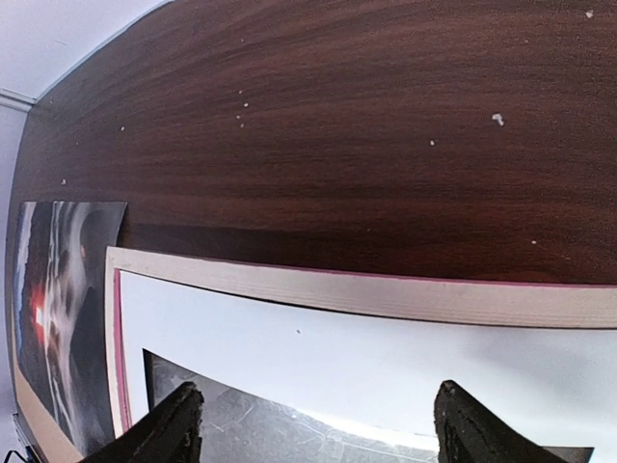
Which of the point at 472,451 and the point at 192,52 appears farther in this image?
the point at 192,52

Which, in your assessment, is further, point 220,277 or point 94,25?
point 94,25

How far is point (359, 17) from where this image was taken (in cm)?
15.4

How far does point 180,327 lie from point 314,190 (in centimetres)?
11.2

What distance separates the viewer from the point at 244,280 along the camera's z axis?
0.493 feet

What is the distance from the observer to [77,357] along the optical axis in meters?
0.251

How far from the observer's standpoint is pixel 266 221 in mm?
166

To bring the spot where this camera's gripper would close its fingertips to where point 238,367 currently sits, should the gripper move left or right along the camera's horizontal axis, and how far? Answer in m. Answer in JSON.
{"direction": "left", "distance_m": 0.042}

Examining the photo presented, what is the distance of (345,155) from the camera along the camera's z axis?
150 mm

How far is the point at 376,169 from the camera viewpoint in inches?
5.63

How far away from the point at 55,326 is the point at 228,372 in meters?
0.276

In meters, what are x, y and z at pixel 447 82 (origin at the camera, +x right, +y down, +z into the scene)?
(0.062, -0.067, 0.131)

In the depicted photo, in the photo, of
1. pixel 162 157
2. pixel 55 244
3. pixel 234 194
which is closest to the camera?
pixel 234 194

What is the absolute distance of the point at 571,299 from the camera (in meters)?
0.095

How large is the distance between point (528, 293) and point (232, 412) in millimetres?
163

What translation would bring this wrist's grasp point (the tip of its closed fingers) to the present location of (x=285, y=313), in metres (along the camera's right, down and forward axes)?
(-0.014, -0.015, 0.057)

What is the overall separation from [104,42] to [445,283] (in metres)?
0.445

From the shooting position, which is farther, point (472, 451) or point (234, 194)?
point (234, 194)

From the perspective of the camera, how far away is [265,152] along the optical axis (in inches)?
6.73

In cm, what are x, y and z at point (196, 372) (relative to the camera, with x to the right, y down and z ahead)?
(-6.9, 8.5, 17.3)

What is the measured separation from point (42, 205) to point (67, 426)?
0.945ft

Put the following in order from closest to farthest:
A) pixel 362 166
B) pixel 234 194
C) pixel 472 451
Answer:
pixel 472 451, pixel 362 166, pixel 234 194

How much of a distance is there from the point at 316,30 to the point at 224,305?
0.530 feet

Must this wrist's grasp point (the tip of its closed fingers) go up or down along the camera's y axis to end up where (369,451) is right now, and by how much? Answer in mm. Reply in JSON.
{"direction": "down", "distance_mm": 51}

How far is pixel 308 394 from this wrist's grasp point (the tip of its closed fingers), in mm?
58

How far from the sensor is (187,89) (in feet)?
0.685

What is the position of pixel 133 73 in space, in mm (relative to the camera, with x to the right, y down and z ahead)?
(-169, -147, 252)
